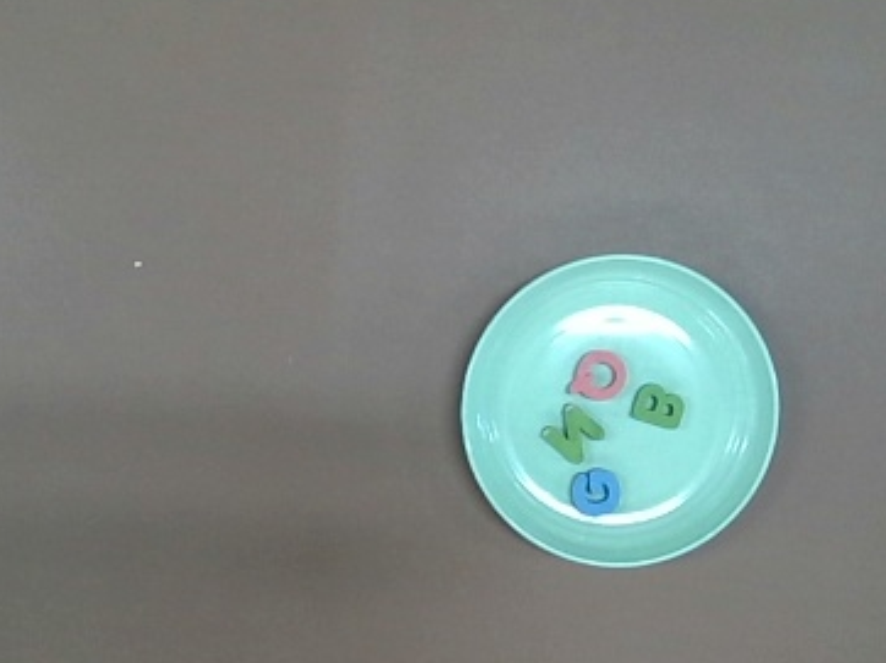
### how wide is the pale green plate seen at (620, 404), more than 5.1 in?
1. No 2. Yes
2.

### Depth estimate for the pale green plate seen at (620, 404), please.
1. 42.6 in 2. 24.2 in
2.

